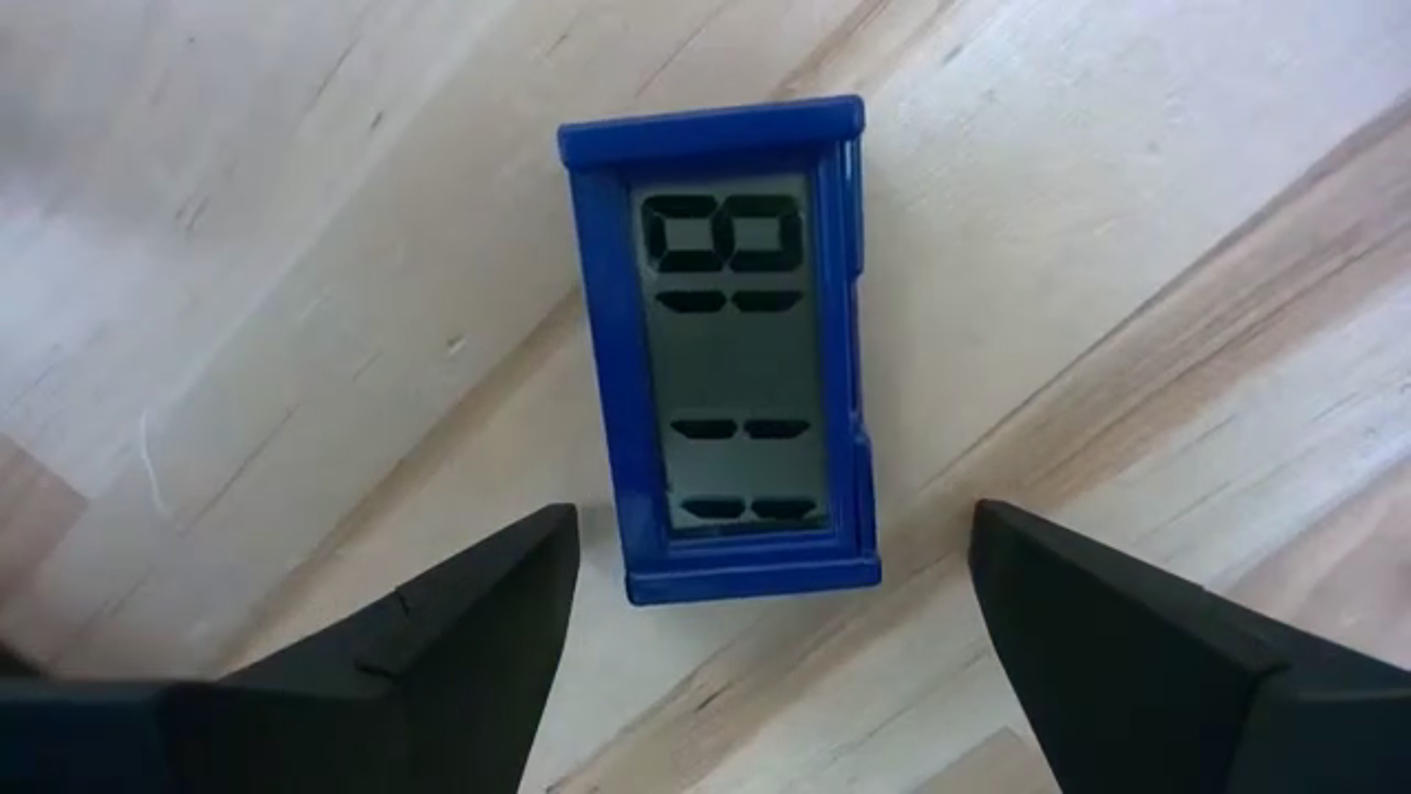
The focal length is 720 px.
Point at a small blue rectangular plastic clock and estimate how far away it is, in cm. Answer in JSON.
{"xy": [739, 351], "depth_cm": 8.8}
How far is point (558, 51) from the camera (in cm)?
9.0
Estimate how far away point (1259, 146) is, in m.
0.090
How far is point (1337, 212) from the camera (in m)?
0.092
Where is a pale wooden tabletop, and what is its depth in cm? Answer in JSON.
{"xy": [1147, 287], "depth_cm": 9.6}
